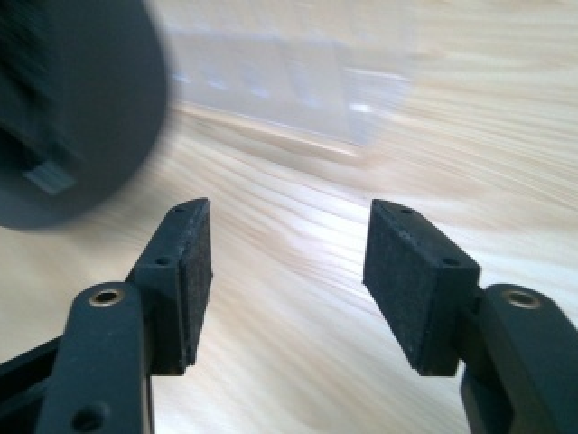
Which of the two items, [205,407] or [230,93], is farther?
[230,93]

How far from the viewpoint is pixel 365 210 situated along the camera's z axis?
207 millimetres

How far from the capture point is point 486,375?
0.233 feet

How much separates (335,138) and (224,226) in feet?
0.280

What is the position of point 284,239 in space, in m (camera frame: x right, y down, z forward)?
(-0.003, 0.012, 0.209)

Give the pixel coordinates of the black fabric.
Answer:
[2, 109]

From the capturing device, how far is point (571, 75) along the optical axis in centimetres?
22.4

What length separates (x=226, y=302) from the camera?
195 mm

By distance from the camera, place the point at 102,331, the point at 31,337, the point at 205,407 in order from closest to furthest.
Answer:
the point at 102,331, the point at 205,407, the point at 31,337

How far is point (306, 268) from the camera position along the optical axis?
196 mm

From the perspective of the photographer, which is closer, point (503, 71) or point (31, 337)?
point (31, 337)

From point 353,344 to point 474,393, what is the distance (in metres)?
0.100

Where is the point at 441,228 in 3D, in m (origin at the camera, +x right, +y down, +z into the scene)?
(0.071, 0.006, 0.190)

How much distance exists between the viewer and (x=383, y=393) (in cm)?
15.5

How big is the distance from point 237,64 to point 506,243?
173 millimetres

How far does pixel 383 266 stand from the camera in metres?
0.099

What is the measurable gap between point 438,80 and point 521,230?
0.115 metres

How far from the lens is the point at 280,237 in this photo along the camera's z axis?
0.690ft
